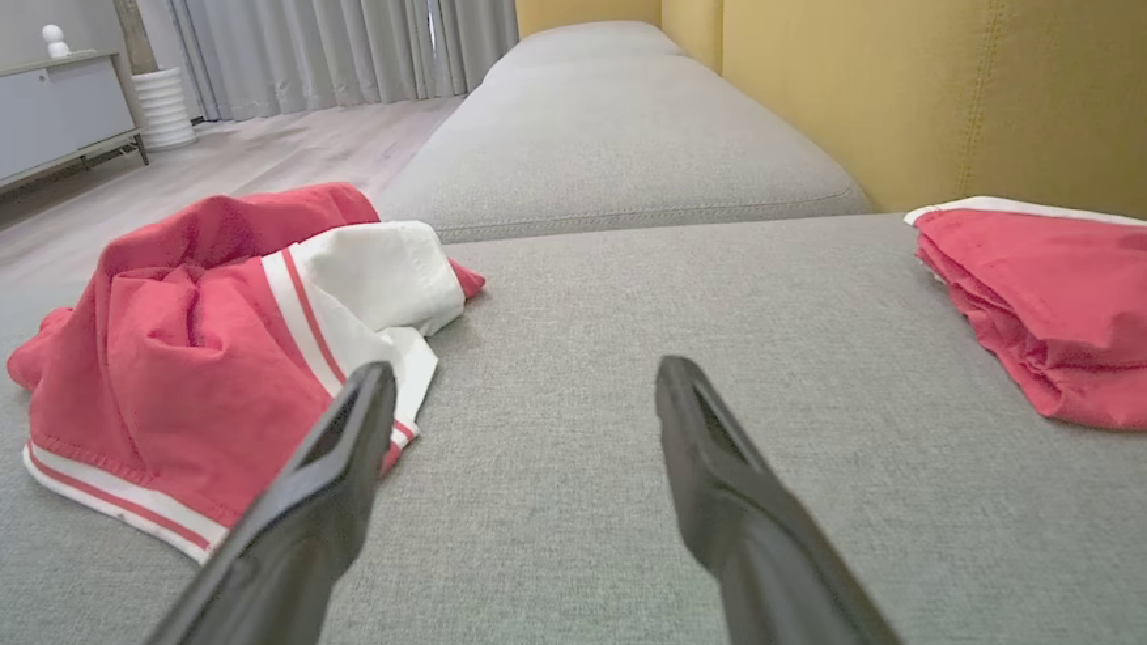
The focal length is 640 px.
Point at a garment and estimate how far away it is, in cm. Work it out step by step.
Pixel: (268, 291)
Edge pixels: (28, 466), (445, 256)
Span in pixels = sqrt((445 - 28)^2 + (466 - 256)^2) = 467 px
Actual span ≈ 20.4 cm
Distance from the camera = focal length * actual span / span in pixels = 640 * 20.4 / 467 = 28.0 cm
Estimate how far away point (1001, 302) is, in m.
0.28
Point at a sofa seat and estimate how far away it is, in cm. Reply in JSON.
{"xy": [604, 140], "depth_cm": 75.6}
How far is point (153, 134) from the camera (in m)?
3.04
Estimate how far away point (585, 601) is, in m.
0.20
